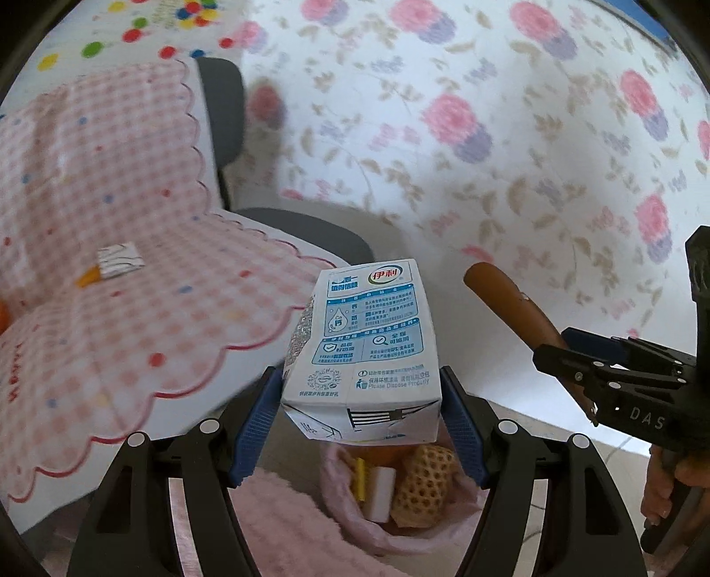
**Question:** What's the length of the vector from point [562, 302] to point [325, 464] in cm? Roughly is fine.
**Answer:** 58 cm.

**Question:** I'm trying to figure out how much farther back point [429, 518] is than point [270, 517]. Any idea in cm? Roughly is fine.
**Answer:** 19 cm.

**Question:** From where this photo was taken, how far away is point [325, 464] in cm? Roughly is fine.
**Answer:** 30 cm.

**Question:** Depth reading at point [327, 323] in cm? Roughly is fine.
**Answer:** 14 cm.

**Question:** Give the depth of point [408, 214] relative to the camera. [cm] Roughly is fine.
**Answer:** 58 cm.

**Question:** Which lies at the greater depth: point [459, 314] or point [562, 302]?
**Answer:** Point [459, 314].

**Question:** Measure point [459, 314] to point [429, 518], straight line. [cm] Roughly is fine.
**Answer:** 47 cm.

